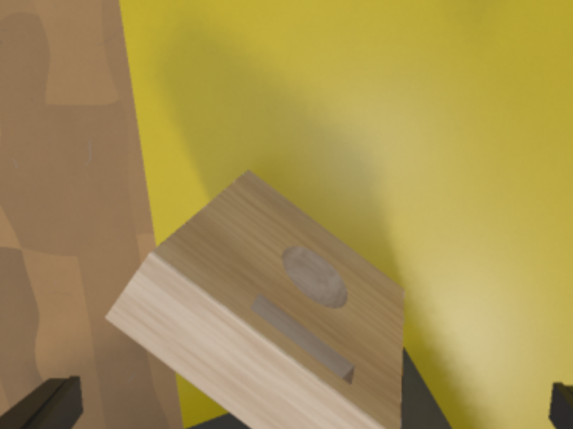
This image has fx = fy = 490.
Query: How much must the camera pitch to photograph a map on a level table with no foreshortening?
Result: 26 degrees
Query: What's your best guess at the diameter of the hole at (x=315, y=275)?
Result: 3.0 centimeters
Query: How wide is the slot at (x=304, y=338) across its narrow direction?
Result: 0.9 centimeters
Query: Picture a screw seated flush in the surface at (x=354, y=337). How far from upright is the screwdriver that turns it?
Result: 90 degrees
